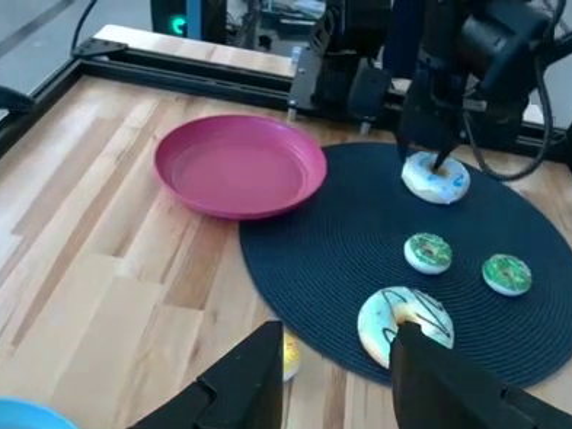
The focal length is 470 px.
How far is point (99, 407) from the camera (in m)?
0.349
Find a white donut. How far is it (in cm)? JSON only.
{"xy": [400, 304], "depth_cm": 41.8}
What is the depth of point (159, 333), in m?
0.401
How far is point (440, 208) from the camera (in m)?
0.574
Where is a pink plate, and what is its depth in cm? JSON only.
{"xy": [242, 166], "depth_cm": 57.4}
